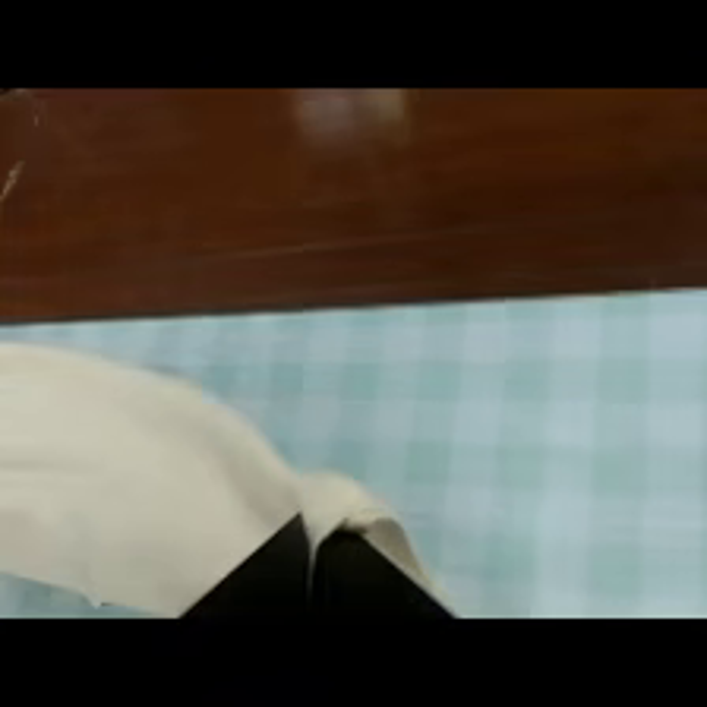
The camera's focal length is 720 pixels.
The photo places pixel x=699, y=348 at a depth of 59 cm.
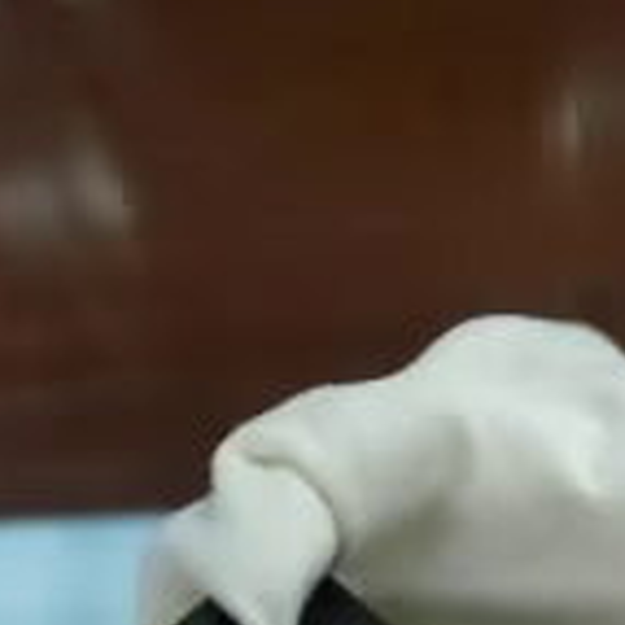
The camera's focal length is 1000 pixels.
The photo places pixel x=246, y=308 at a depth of 71 cm.
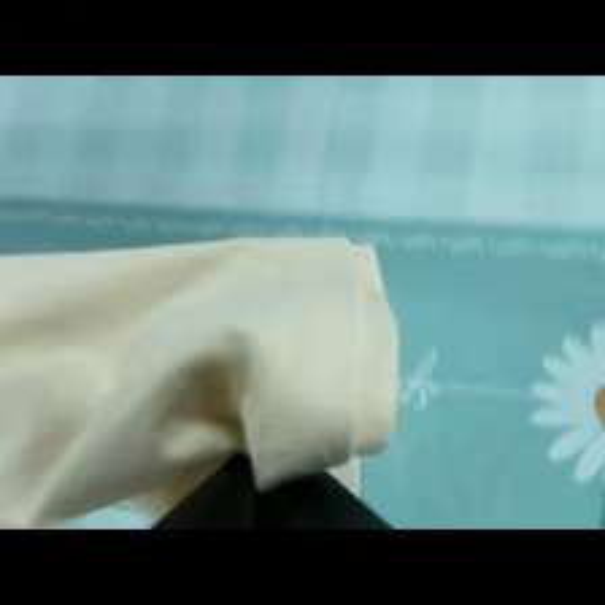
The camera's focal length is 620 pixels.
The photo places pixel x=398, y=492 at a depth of 46 cm.
